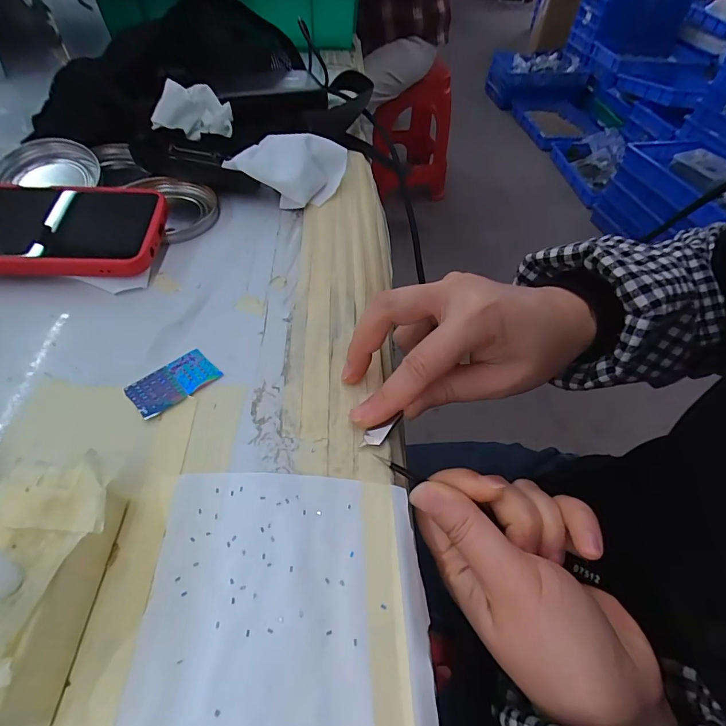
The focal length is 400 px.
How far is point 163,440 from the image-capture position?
7.95 inches

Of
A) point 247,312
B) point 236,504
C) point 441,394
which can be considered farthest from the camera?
point 247,312

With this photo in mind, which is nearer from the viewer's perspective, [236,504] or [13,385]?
[236,504]

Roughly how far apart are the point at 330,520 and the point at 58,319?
0.21 metres

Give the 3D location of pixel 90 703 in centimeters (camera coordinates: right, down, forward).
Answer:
(-9.4, 11.8, 14.0)

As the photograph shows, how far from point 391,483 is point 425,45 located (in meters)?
1.75

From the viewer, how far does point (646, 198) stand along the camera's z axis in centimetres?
161.8

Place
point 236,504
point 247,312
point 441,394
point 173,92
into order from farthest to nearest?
point 173,92, point 247,312, point 441,394, point 236,504

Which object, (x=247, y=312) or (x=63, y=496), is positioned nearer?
(x=63, y=496)

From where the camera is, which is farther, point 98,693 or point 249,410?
point 249,410

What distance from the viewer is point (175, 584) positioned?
0.16 meters

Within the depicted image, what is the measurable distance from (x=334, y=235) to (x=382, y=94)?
1.47 metres

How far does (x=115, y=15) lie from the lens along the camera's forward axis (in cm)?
50.8

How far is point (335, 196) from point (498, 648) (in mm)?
317

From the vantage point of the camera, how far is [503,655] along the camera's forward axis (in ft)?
0.54

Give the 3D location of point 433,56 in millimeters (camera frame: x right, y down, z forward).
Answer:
(263, -1146, 1515)

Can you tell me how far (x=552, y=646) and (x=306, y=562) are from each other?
0.326 ft

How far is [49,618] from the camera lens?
13.4 centimetres

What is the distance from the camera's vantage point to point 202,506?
0.18 meters

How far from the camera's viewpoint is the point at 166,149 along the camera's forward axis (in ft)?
1.16

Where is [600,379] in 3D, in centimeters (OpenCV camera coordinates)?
(14.0, 1.0, 23.9)

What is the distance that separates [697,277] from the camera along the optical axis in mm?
287

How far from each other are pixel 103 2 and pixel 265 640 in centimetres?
70.7
